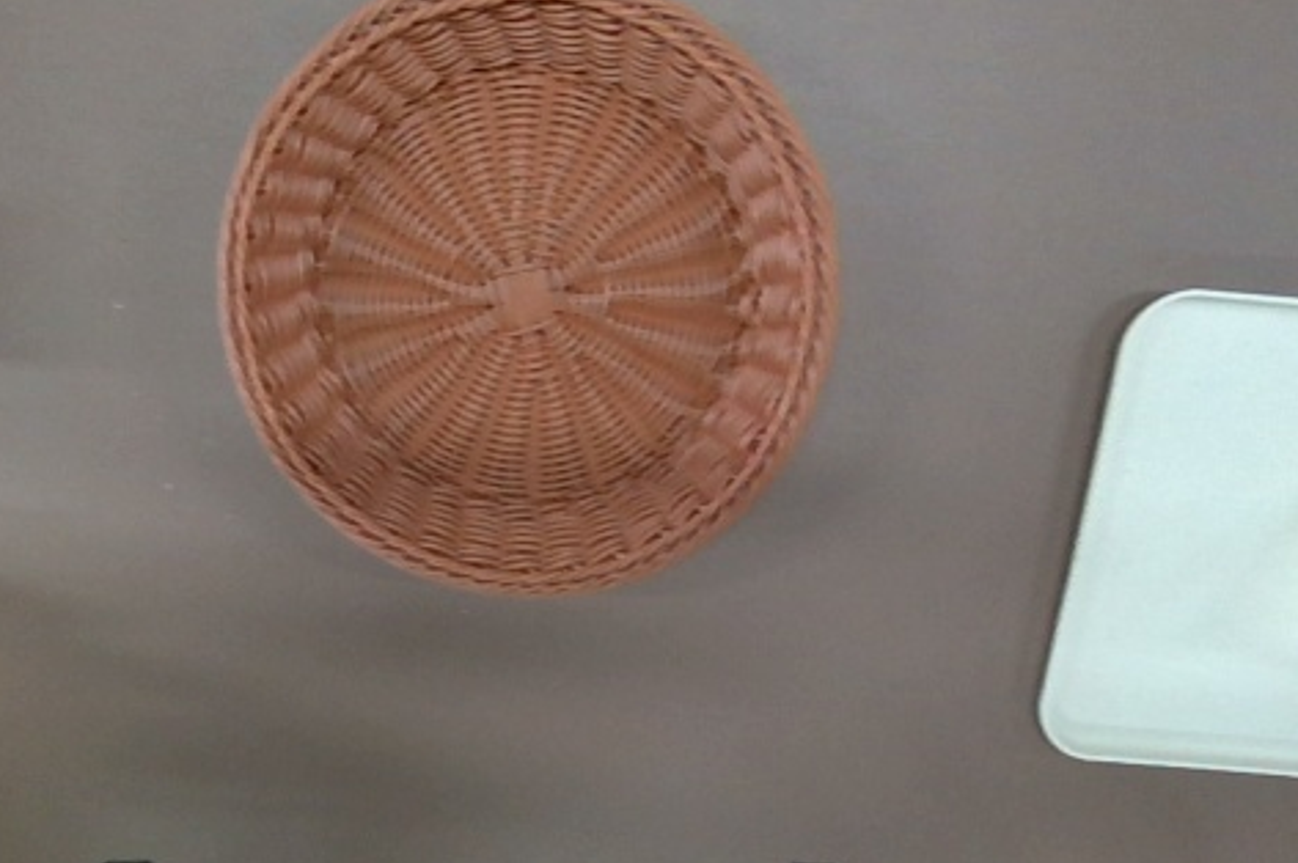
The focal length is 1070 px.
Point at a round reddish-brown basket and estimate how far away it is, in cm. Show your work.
Pixel: (532, 223)
Edges: (224, 278), (834, 278)
Size in pixels = 834 - 224 = 610 px
True size ≈ 29.0 cm
Depth = focal length * true size / size in pixels = 1070 * 29.0 / 610 = 50.9 cm
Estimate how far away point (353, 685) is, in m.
0.626
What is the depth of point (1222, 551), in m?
0.587
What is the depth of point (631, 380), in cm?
56.5
